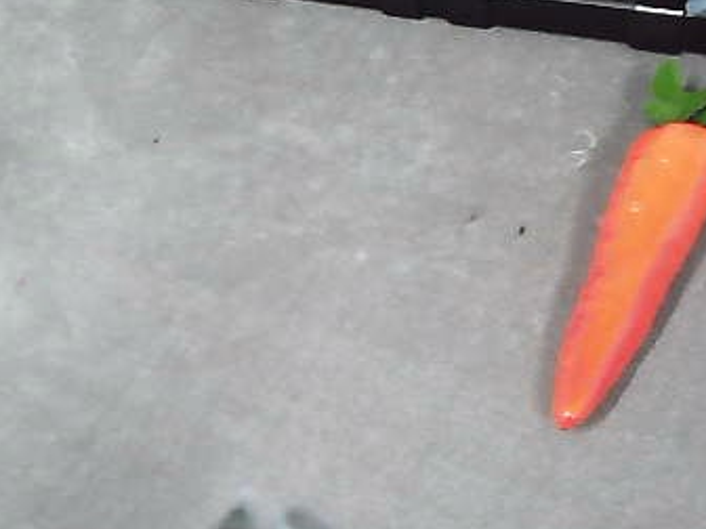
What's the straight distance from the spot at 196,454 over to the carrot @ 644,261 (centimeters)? 20.7 centimetres
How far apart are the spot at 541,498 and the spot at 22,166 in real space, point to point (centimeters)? 35.3 centimetres
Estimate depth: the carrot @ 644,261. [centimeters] 39.5 centimetres
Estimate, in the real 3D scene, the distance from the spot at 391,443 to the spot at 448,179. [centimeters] 14.1 centimetres
